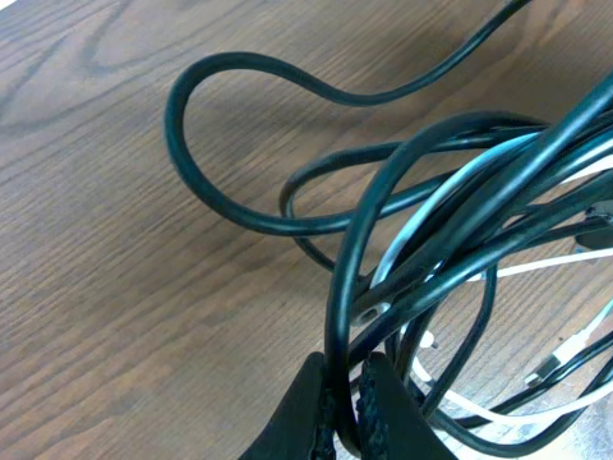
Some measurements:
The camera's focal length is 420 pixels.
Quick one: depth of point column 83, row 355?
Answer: Along the camera's viewing axis, point column 83, row 355 is 292 mm out.
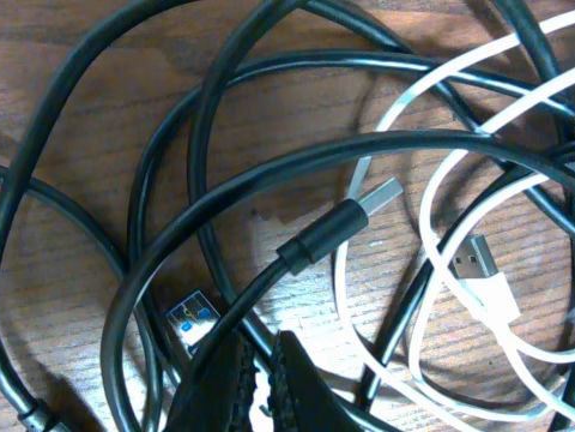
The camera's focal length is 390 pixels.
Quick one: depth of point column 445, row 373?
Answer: Along the camera's viewing axis, point column 445, row 373 is 136 mm out.
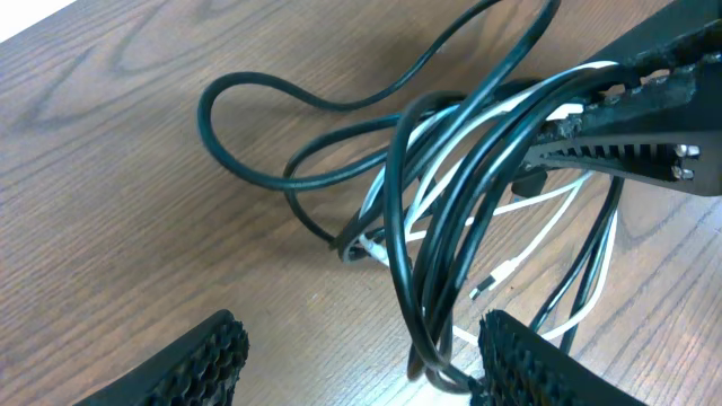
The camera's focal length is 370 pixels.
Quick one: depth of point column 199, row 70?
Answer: Along the camera's viewing axis, point column 199, row 70 is 363 mm out.
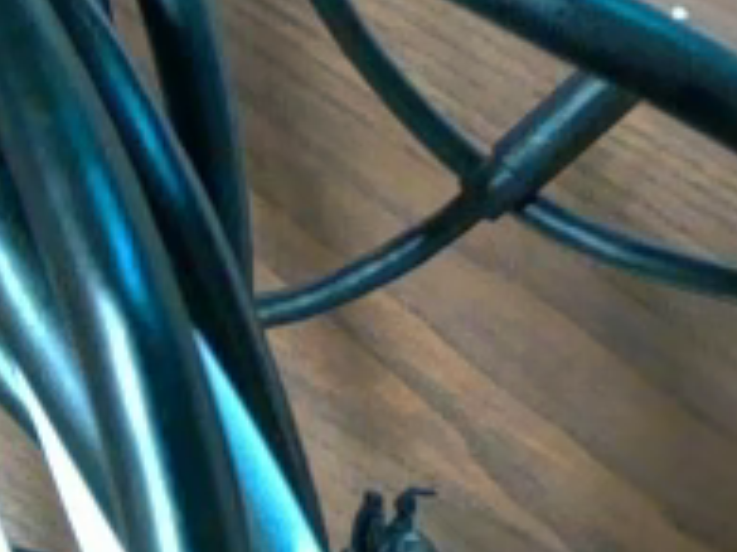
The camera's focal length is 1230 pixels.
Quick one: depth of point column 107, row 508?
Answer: Along the camera's viewing axis, point column 107, row 508 is 64 mm out.
